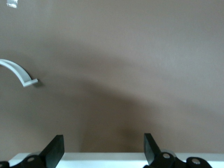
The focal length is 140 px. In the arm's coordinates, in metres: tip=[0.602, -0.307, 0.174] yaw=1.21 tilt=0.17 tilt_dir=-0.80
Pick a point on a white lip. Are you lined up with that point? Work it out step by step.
White lip: at (112, 159)
Going straight down, the gripper lands at: (114, 92)
Error right in the picture ≈ 0.010 m
Error up in the picture ≈ -0.020 m
Picture right, in the arm's axes = (cos(yaw), sin(yaw)) = (cos(1.21), sin(1.21)) = (0.353, 0.936)
Picture up, in the arm's axes = (-sin(yaw), cos(yaw)) = (-0.936, 0.353)
Move = error right * picture right + error up * picture up = 0.010 * (0.353, 0.936) + (-0.020) * (-0.936, 0.353) = (0.022, 0.002) m
Goal = tip + move = (0.602, -0.307) + (0.022, 0.002) = (0.624, -0.305) m
Length of the move = sqrt(0.022^2 + 0.002^2) = 0.022 m
Lined up (within 0.02 m)? 0.022 >= 0.02, so no
